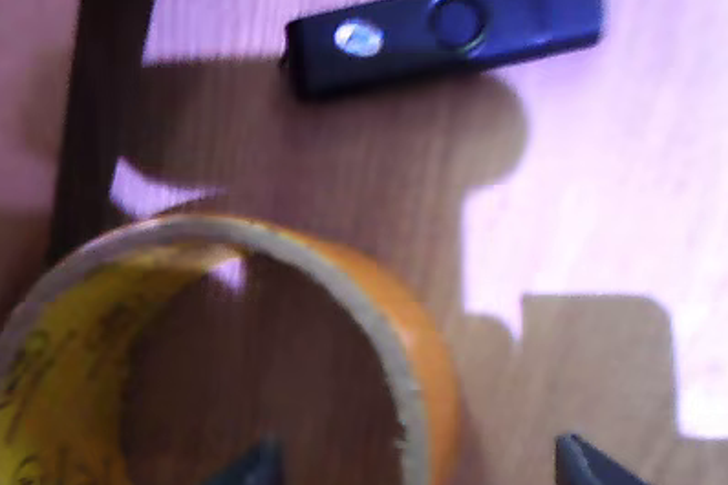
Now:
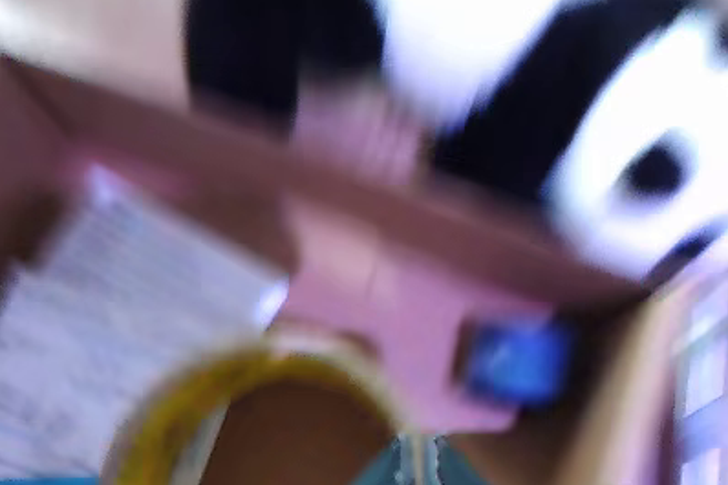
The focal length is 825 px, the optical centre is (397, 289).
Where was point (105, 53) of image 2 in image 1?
out of view
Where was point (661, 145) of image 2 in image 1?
out of view
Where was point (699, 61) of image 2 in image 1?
out of view
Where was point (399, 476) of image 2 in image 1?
on the gripper
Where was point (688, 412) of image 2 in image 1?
out of view
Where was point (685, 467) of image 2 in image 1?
out of view
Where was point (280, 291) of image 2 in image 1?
out of view
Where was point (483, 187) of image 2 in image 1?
out of view
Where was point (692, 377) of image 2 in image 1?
out of view
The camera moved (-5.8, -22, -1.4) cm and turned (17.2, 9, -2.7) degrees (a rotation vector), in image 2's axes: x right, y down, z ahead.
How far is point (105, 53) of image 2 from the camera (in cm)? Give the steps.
Same point in image 1: out of view, so can't triangulate
Depth: about 30.5 cm
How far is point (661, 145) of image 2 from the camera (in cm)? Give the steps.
Same point in image 1: out of view, so can't triangulate
Depth: about 22.9 cm
